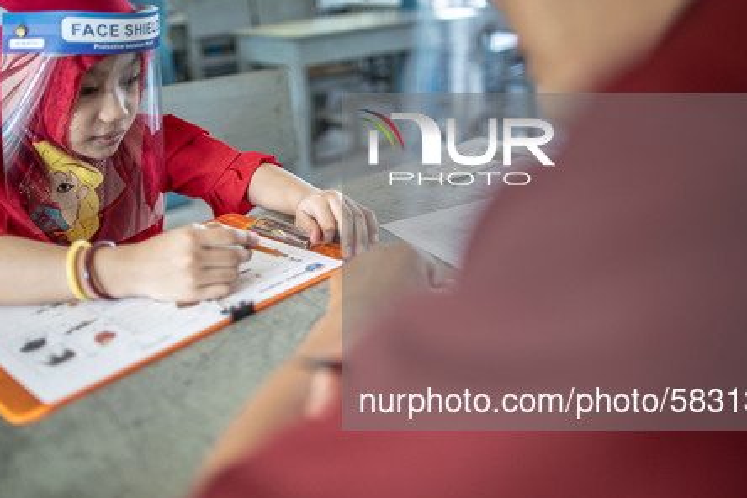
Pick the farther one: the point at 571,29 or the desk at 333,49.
desk at 333,49
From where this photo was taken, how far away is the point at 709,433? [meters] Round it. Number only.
0.34
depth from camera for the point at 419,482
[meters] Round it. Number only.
0.34
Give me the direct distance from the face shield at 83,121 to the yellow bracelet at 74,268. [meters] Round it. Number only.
0.21
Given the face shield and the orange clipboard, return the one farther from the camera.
face shield
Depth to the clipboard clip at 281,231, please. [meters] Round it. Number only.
0.78
